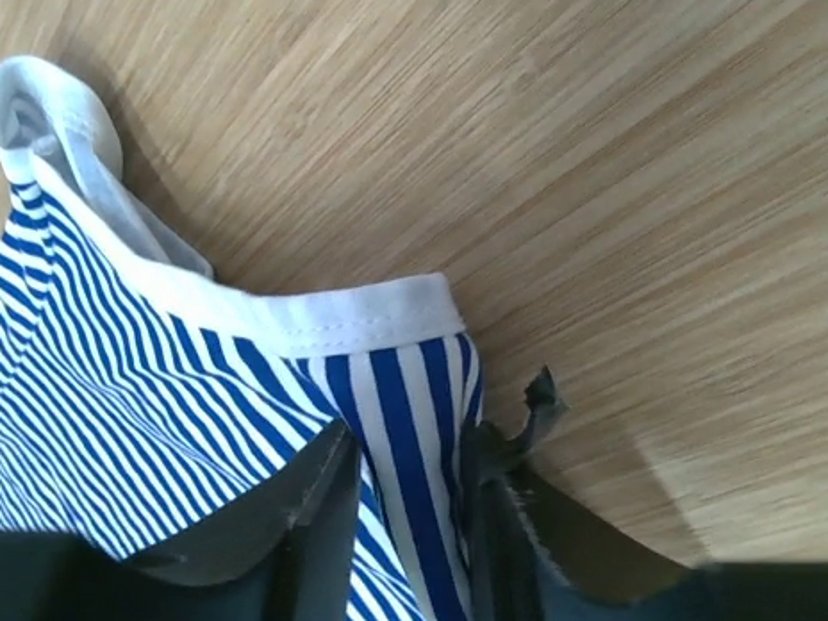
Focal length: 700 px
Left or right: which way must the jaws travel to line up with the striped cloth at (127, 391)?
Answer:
Left
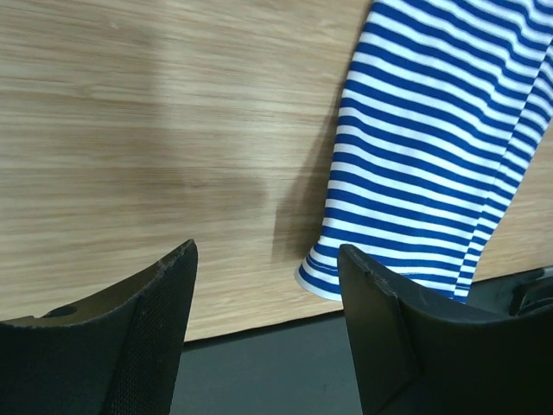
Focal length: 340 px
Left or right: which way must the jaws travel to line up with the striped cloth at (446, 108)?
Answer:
Right
